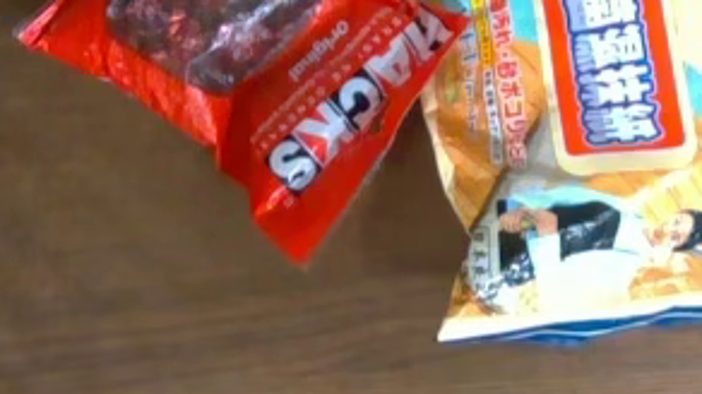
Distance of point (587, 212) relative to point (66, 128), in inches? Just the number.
8.7
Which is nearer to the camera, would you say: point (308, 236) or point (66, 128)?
point (308, 236)
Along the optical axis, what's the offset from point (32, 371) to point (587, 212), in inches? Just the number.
-2.6
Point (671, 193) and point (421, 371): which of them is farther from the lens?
point (421, 371)
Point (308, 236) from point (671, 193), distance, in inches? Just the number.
5.3
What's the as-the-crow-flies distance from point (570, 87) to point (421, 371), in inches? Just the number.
5.2
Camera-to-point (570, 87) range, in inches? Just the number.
11.4
